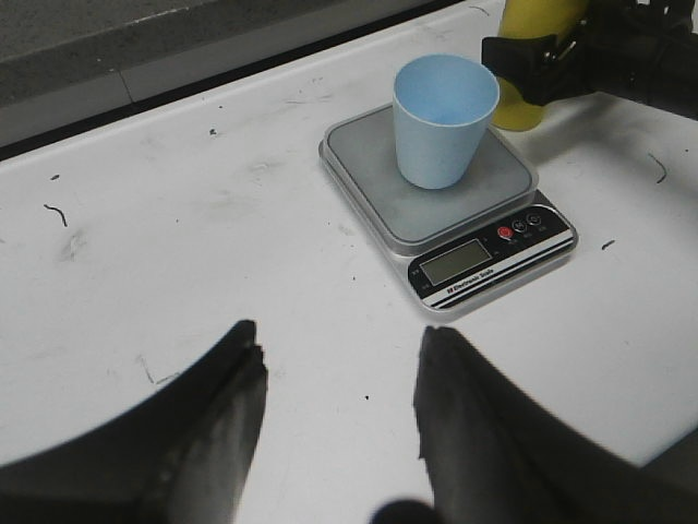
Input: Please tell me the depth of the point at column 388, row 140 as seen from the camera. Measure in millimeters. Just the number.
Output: 467
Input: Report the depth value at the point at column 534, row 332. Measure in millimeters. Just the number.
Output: 404
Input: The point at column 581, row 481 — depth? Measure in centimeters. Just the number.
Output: 6.6
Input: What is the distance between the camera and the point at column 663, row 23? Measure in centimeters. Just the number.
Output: 38.4
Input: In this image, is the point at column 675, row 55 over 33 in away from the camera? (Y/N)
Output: N.
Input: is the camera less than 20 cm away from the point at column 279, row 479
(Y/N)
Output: N.
